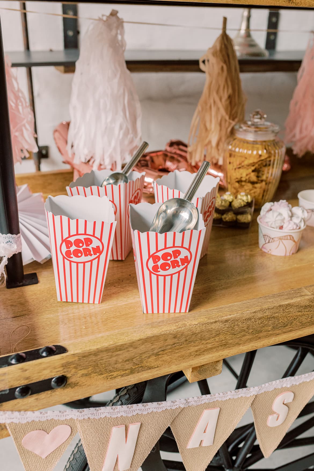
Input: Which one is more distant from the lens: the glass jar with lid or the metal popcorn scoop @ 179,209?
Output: the glass jar with lid
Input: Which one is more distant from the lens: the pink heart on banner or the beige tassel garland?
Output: the beige tassel garland
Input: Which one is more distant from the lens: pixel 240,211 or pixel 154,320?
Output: pixel 240,211
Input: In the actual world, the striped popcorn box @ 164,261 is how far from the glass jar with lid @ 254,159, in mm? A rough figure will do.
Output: approx. 431 mm
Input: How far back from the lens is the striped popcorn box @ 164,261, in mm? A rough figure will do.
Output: approx. 921 mm
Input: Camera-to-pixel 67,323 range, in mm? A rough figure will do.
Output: approx. 953 mm
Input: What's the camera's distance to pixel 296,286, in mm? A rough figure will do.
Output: approx. 1046 mm
